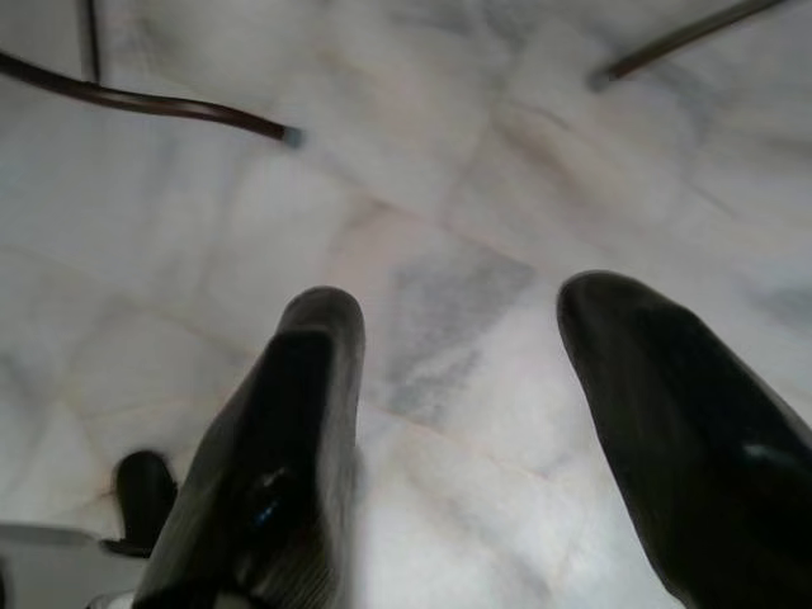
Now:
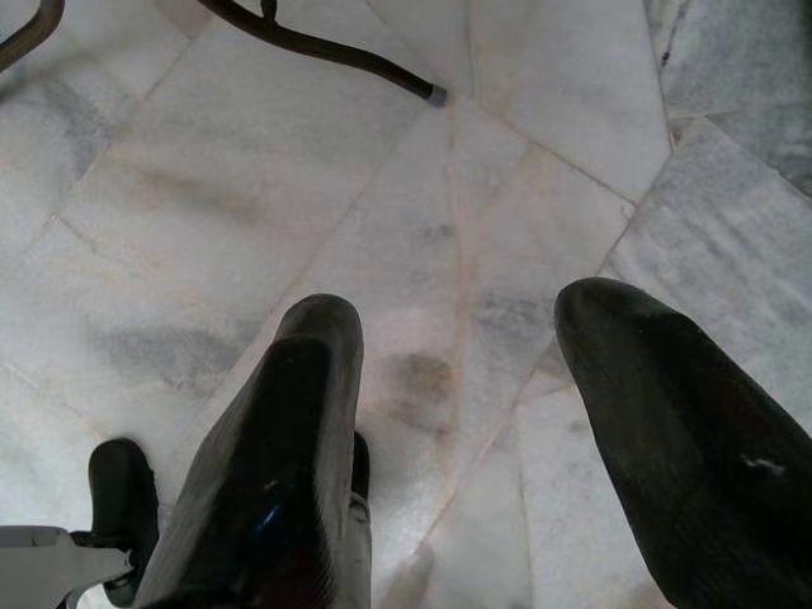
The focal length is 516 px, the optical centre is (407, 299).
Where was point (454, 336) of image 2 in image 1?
hidden
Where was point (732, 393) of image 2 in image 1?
on the gripper
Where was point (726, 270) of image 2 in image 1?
out of view
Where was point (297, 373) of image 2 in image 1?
on the gripper
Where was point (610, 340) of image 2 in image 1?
on the gripper
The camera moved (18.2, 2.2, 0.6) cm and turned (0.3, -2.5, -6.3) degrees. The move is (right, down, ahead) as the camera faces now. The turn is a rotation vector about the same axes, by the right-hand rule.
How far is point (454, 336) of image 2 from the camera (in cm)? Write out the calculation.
In image 1: hidden, so can't triangulate
Depth by eye ≈ 65.3 cm
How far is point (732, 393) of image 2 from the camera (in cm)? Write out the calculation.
In image 1: it moves with the camera, so can't triangulate
Depth by eye ≈ 6.2 cm
